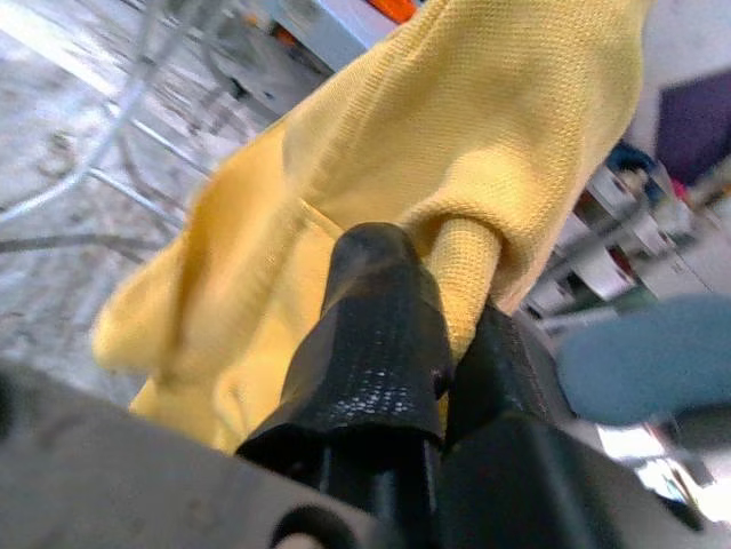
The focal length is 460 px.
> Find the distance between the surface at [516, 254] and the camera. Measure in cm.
I'd say 8.0 cm.
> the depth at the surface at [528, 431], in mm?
The surface at [528, 431] sits about 61 mm away.
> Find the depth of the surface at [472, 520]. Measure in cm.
5.8 cm or so.
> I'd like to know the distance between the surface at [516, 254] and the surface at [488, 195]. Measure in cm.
Straight line: 1.2 cm.
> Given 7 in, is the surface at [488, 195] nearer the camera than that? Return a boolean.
True
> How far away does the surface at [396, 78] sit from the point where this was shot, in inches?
I'd estimate 3.9 in.
